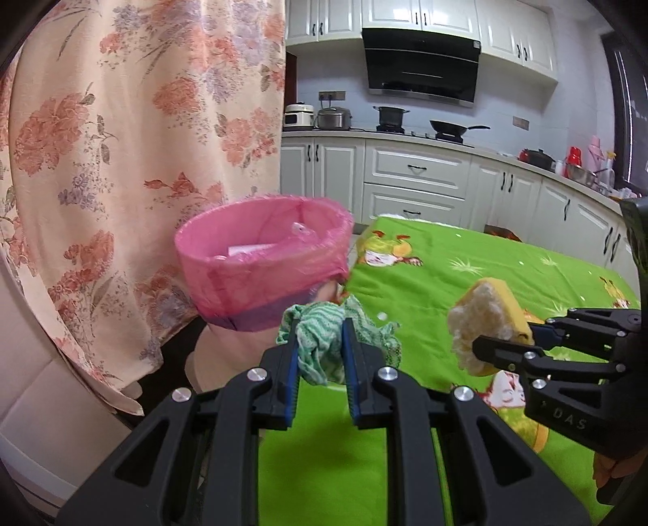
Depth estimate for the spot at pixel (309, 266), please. roughly 24.1 centimeters
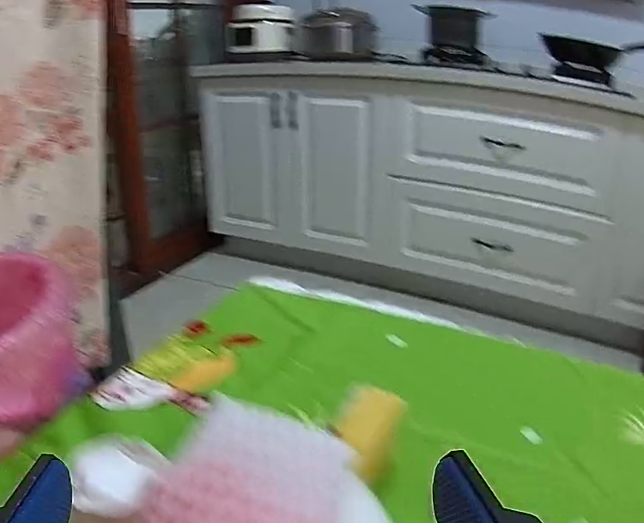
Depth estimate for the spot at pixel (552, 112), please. roughly 141.6 centimeters
